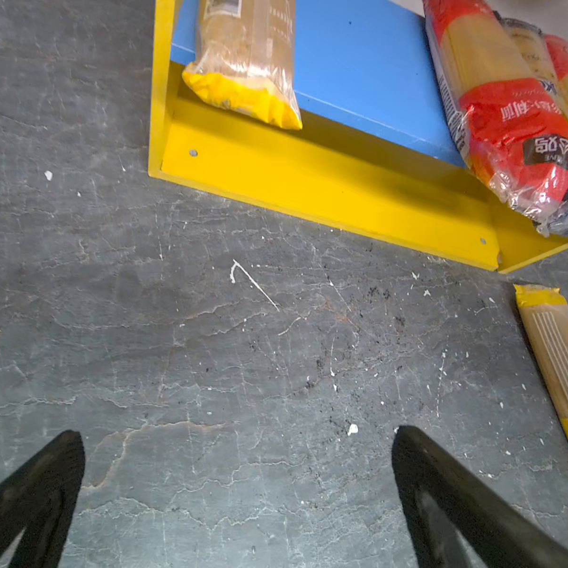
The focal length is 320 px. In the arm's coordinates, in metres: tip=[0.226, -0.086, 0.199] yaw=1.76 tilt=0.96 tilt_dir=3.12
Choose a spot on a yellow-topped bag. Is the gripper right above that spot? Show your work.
Yellow-topped bag: at (239, 75)
Spot straight below the gripper: (169, 444)
Offset right in the image ~ 0.007 m
Offset up in the image ~ 0.186 m
Image right, in the arm's axes = (cos(yaw), sin(yaw)) = (cos(1.76), sin(1.76)) = (-0.188, 0.982)
Image up, in the arm's axes = (-sin(yaw), cos(yaw)) = (-0.982, -0.188)
Move = offset right * image right + offset up * image up = 0.007 * (-0.188, 0.982) + 0.186 * (-0.982, -0.188) = (-0.184, -0.028) m
Target = tip + move = (0.226, -0.086) + (-0.184, -0.028) = (0.042, -0.114) m
Distance to move = sqrt((-0.184)**2 + (-0.028)**2) = 0.186 m
Lined up (within 0.02 m)? 0.186 >= 0.02, so no
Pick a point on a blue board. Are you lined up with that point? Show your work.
Blue board: at (365, 81)
Spot straight below the gripper: (169, 444)
Offset right in the image ~ 0.133 m
Offset up in the image ~ 0.269 m
Image right, in the arm's axes = (cos(yaw), sin(yaw)) = (cos(1.76), sin(1.76)) = (-0.188, 0.982)
Image up, in the arm's axes = (-sin(yaw), cos(yaw)) = (-0.982, -0.188)
Move = offset right * image right + offset up * image up = 0.133 * (-0.188, 0.982) + 0.269 * (-0.982, -0.188) = (-0.289, 0.080) m
Target = tip + move = (0.226, -0.086) + (-0.289, 0.080) = (-0.063, -0.006) m
Distance to move = sqrt((-0.289)**2 + 0.080**2) = 0.300 m
Lined up (within 0.02 m)? 0.300 >= 0.02, so no
